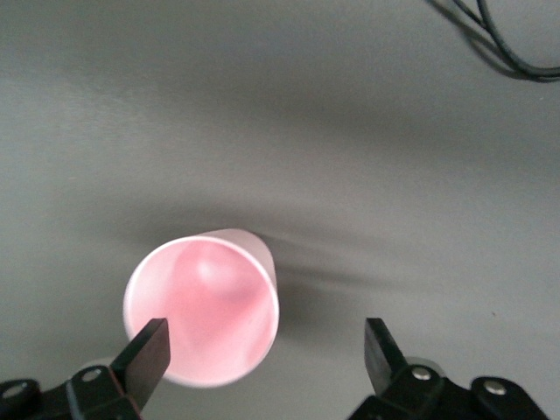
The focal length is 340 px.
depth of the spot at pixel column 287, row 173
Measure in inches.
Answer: Estimated at 9.5 inches.
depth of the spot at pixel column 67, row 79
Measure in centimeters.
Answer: Maybe 24.2 centimeters.
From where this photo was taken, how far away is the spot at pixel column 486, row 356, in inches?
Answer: The camera is 9.7 inches from the spot at pixel column 486, row 356.
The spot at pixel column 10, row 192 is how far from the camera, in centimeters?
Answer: Somewhere near 25.2 centimeters.
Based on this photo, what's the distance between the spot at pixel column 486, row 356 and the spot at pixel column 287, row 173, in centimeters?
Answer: Approximately 19.8 centimeters.
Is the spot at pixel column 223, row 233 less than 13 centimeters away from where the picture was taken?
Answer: no
